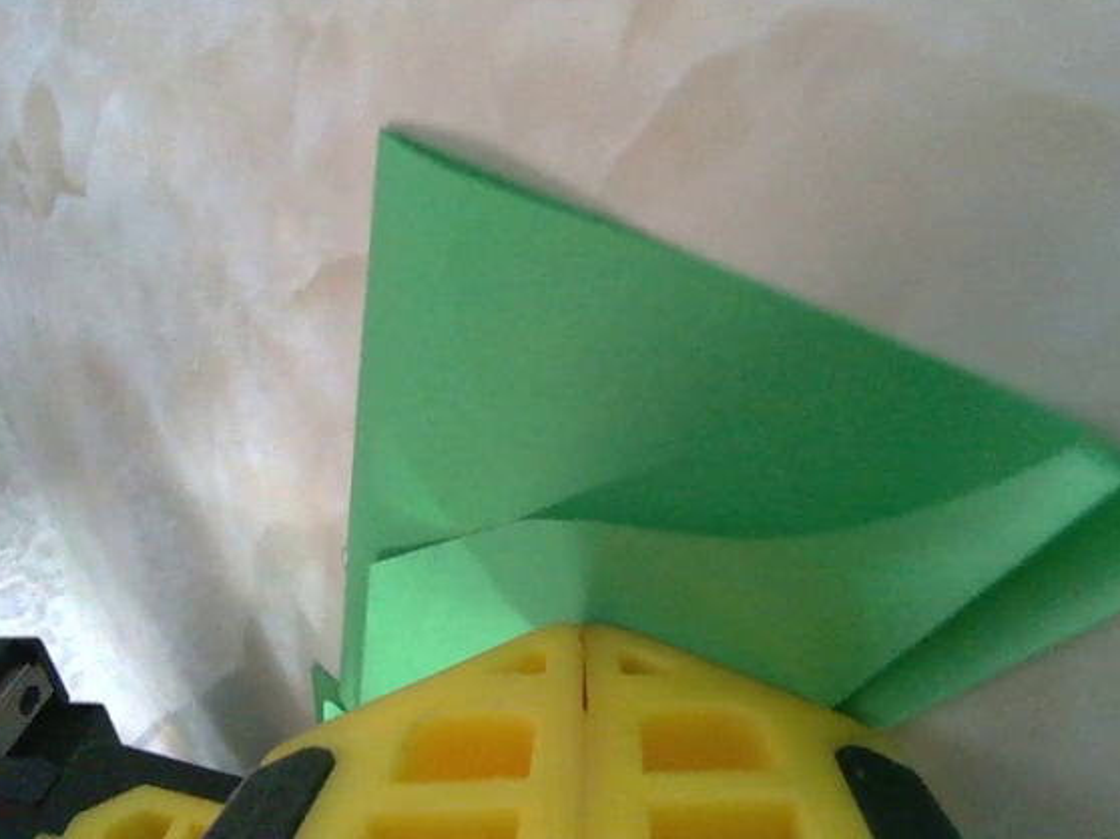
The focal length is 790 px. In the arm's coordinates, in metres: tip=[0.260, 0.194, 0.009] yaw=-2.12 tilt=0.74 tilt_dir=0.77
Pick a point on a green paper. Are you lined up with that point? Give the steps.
Green paper: pixel (615, 432)
Going straight down, the gripper lands at: (591, 658)
Offset right in the image ≈ 0.004 m
Offset up in the image ≈ 0.030 m
Image right, in the arm's axes = (cos(yaw), sin(yaw)) = (cos(-2.12), sin(-2.12)) = (-0.522, -0.853)
Image up, in the arm's axes = (-sin(yaw), cos(yaw)) = (0.853, -0.522)
Move = offset right · image right + offset up · image up = 0.004 · (-0.522, -0.853) + 0.030 · (0.853, -0.522) = (0.024, -0.019) m
Goal = tip + move = (0.260, 0.194) + (0.024, -0.019) = (0.284, 0.175) m
Distance to move = √(0.024² + (-0.019)²) = 0.031 m
Lined up (within 0.02 m)? 0.031 ≥ 0.02, so no
